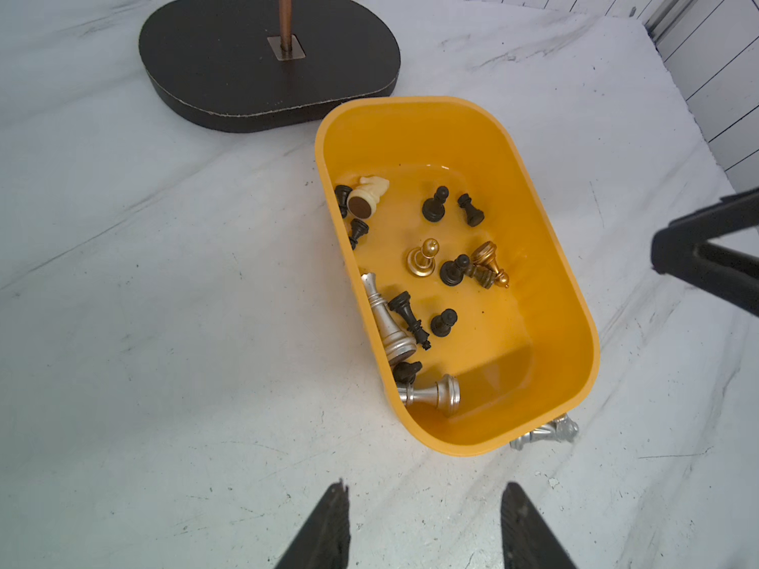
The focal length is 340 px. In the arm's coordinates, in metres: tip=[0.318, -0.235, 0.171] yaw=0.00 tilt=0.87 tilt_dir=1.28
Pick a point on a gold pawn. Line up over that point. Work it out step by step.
Gold pawn: pixel (422, 254)
Spot straight below the gripper: (340, 463)
Gap right in the image ~ 0.052 m
Gap up in the image ~ 0.144 m
Image right, in the arm's axes = (cos(yaw), sin(yaw)) = (cos(0.00), sin(0.00)) = (1.000, 0.000)
Image up, in the arm's axes = (-sin(yaw), cos(yaw)) = (0.000, 1.000)
Move = gap right * image right + gap up * image up = 0.052 * (1.000, 0.000) + 0.144 * (0.000, 1.000) = (0.052, 0.144) m
New position = tip + move = (0.318, -0.235) + (0.052, 0.144) = (0.370, -0.091) m
Distance to move = sqrt(0.052**2 + 0.144**2) = 0.153 m
Lined up to begin with (within 0.02 m)? 0.153 >= 0.02, so no
